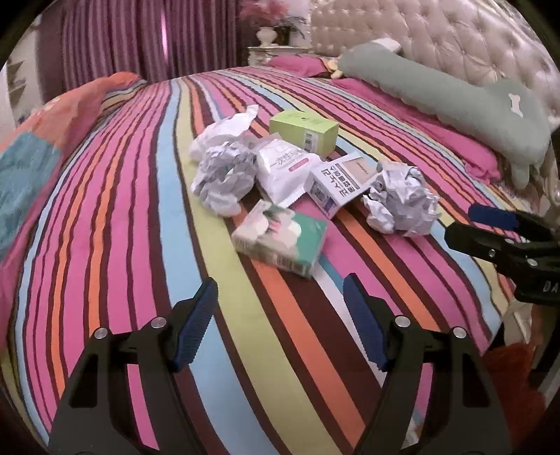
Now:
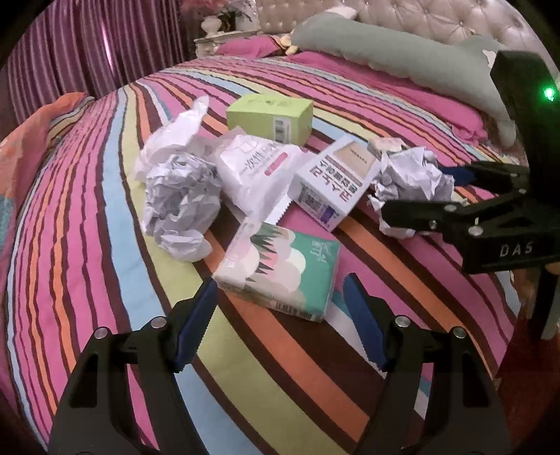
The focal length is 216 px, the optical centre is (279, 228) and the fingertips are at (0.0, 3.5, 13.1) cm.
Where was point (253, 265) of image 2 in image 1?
[263, 229]
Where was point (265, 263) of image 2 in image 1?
[272, 228]
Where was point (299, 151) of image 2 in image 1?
[318, 159]
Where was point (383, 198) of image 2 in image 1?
[373, 198]
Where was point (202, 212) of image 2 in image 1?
[240, 184]
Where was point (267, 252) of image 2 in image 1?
[274, 222]
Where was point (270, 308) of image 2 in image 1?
[273, 264]
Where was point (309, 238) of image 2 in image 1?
[308, 218]
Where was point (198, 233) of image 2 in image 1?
[234, 197]
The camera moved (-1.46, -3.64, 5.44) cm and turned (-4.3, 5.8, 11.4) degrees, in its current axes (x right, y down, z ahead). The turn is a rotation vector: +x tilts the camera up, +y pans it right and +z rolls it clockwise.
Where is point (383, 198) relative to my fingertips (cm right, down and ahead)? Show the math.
Same point in image 1: (373, 198)
Lens distortion: small
With the camera's turn undone = (373, 198) rotated by (4.3, -5.8, -11.4) degrees = (340, 167)
Disparity in x = 340 - 383 = -43 px
Pixels from centre = 340 - 279 = 61 px
Depth = (focal length * move right - pixels from centre * move ahead) / disparity = (216 * (-1.46) - 61 * 5.44) / (-43) = (-315.36 - 331.84) / (-43) = -647.2 / (-43) = 15.1 cm
Right of the camera ≈ 8.0 cm
Down from the camera ≈ -2.3 cm
From the fingertips = (right, down, depth) - fingertips = (8.0, -2.3, 15.1) - (0.0, 3.5, 13.1) = (8.0, -5.8, 2.0) cm
Between the fingers? no
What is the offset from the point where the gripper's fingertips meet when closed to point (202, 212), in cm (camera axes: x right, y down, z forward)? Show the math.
Same point in image 1: (240, 184)
Lens distortion: small
With the camera's turn undone = (240, 184) rotated by (4.3, -5.8, -11.4) degrees = (206, 177)
Disparity in y = 177 - 212 = -35 px
Pixels from centre = 177 - 228 = -51 px
Depth = (focal length * move down - pixels from centre * move ahead) / disparity = (216 * (-3.64) - (-51) * 5.44) / (-35) = (-786.24 - (-277.44)) / (-35) = -508.8 / (-35) = 14.5 cm
Right of the camera ≈ -5.4 cm
Down from the camera ≈ -1.1 cm
From the fingertips = (right, down, depth) - fingertips = (-5.4, -1.1, 14.5) - (0.0, 3.5, 13.1) = (-5.4, -4.6, 1.4) cm
Between the fingers? no
